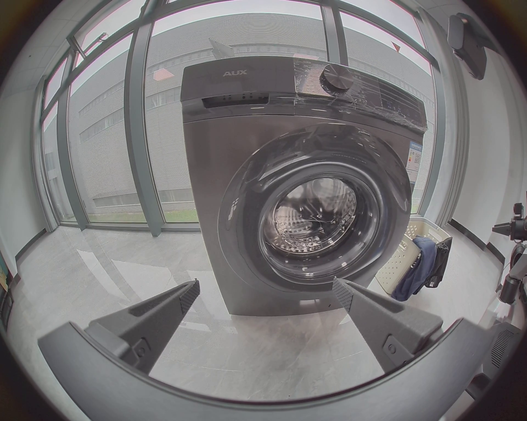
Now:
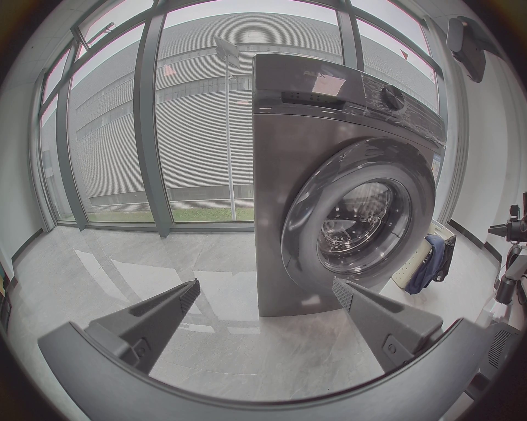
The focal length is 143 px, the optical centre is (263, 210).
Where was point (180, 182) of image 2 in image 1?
[172, 184]
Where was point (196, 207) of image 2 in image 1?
[185, 207]
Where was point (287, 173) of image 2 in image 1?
[219, 174]
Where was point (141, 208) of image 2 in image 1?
[135, 208]
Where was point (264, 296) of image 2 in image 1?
[227, 293]
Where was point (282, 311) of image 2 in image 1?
[250, 311]
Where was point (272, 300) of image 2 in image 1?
[236, 298]
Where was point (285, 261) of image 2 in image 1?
[230, 260]
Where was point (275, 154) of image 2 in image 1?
[206, 157]
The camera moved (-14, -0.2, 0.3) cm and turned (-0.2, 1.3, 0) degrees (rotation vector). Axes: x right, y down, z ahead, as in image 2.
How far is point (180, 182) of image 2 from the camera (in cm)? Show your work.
In image 1: (172, 184)
Lens distortion: too large to triangulate
Depth ≈ 101.7 cm
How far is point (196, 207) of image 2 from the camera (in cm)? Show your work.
In image 1: (185, 207)
Lens distortion: too large to triangulate
Depth ≈ 111.6 cm
